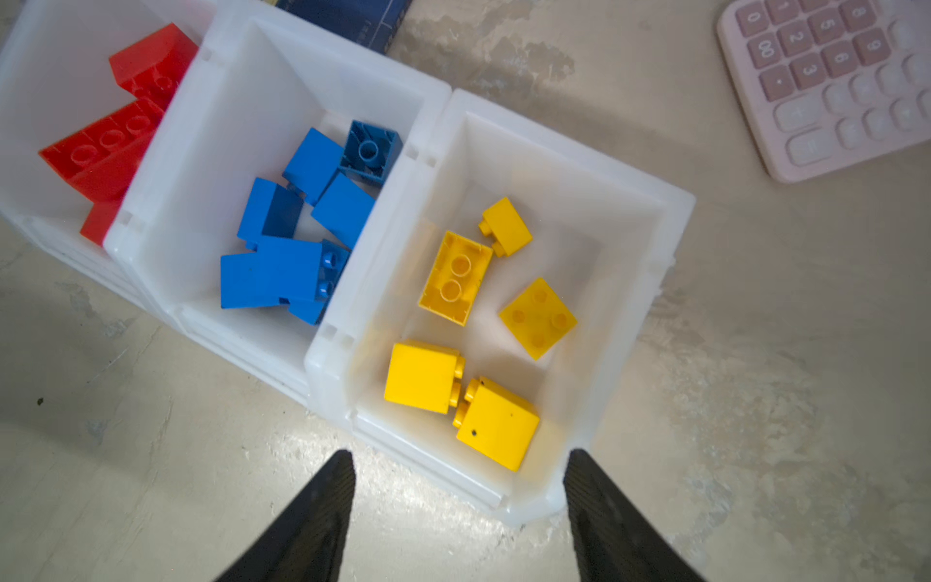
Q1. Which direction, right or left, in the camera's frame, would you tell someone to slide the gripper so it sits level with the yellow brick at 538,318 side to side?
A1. right

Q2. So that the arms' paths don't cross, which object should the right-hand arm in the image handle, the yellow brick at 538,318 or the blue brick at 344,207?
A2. the yellow brick

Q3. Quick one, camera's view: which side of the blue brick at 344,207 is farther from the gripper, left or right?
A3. left

